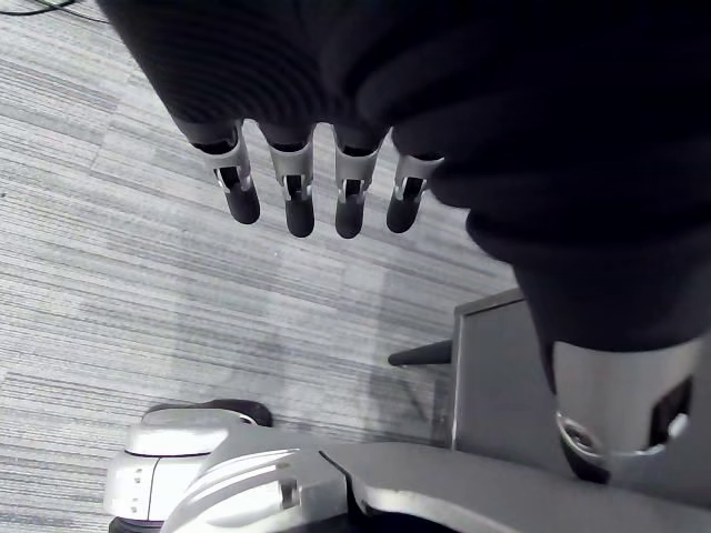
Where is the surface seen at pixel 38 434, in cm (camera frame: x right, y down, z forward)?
(-44.0, 21.5, 44.4)

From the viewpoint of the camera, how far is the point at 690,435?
0.647 ft

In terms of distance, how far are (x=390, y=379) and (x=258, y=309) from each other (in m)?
0.282

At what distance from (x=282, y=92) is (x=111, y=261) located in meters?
0.585

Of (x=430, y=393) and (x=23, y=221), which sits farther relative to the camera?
(x=430, y=393)

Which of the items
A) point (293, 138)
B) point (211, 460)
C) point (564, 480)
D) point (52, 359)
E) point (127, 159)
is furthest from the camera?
point (127, 159)

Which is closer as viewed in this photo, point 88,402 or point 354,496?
point 354,496

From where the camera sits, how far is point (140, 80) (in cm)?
59.5

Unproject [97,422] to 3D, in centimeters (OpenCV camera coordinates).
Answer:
(-37.7, 20.7, 47.0)

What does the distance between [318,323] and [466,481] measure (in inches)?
21.31

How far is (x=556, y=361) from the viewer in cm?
6.7

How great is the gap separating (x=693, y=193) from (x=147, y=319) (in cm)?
61.5

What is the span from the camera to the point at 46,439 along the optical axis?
447mm

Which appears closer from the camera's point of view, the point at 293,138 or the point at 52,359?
the point at 293,138

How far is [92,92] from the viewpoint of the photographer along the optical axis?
56.1cm

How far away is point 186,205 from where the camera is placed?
576 millimetres

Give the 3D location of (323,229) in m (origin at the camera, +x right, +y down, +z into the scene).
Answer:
(-0.080, -0.093, 0.663)

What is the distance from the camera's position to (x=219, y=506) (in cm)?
10.6

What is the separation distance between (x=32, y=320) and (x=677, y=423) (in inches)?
26.24

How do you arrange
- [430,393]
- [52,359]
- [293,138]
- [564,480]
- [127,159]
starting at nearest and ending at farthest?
[564,480] < [293,138] < [52,359] < [127,159] < [430,393]

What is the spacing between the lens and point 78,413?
0.465 metres

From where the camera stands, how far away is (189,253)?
1.841 feet

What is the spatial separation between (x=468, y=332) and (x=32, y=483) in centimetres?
60.5
